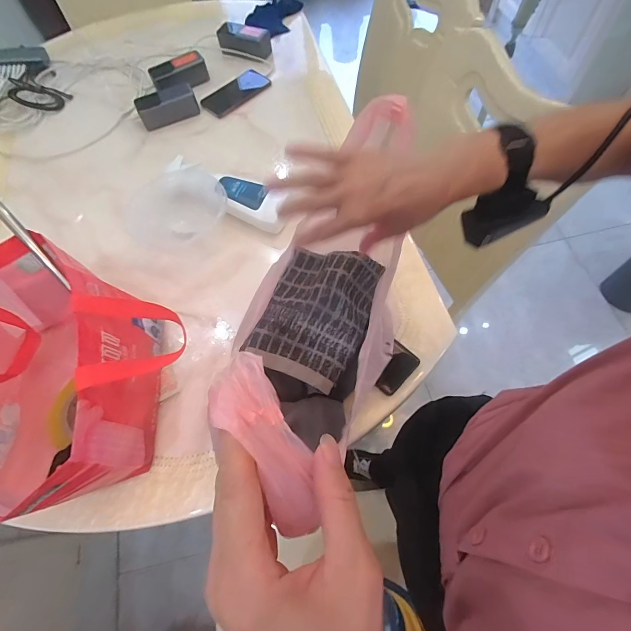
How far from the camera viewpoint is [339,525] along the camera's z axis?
0.501 feet

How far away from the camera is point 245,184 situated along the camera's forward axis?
2.242ft

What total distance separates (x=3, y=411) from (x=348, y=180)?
0.584 m

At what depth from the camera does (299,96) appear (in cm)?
85.0

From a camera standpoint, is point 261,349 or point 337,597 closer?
point 337,597

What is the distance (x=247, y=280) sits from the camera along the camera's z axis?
0.637 m

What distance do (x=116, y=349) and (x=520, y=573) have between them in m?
0.463

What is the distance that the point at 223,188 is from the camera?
0.663 metres

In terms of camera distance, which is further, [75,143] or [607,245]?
[607,245]

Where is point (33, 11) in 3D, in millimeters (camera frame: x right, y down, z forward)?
(-1176, -1265, 1494)

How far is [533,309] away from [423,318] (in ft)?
4.073

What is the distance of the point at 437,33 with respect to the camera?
82.1 cm

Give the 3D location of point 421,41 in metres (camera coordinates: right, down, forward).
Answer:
(0.255, -0.661, 0.865)

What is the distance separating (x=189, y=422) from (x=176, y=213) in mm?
383

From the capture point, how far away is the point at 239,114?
2.832 ft

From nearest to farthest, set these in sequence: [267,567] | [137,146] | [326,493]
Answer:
[267,567] → [326,493] → [137,146]

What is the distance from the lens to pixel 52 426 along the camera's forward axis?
481mm

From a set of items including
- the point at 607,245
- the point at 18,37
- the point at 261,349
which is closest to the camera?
the point at 261,349

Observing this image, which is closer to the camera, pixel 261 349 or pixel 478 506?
pixel 478 506

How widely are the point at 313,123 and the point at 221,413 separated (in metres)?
0.787

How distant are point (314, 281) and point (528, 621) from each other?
1.258 ft

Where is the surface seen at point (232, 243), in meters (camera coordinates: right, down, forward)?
(-0.154, -0.134, 0.667)

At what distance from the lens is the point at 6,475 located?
480 millimetres
